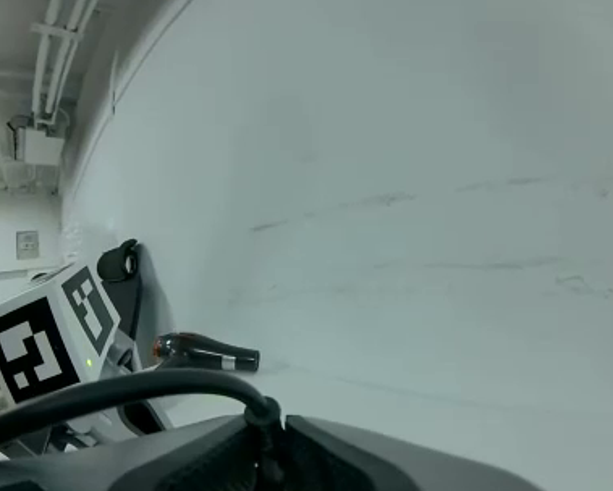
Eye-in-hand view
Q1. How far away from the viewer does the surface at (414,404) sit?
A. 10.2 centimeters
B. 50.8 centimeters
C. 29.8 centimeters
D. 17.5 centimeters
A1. C. 29.8 centimeters

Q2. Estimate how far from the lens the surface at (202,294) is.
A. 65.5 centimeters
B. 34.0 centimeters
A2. A. 65.5 centimeters

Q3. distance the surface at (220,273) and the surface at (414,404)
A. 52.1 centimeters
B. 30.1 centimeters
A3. A. 52.1 centimeters

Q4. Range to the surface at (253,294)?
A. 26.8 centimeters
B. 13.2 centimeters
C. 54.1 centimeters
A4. C. 54.1 centimeters

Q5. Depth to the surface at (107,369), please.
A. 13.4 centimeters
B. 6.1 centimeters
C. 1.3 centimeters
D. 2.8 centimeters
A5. A. 13.4 centimeters

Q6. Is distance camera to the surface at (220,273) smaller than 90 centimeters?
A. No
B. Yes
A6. B. Yes

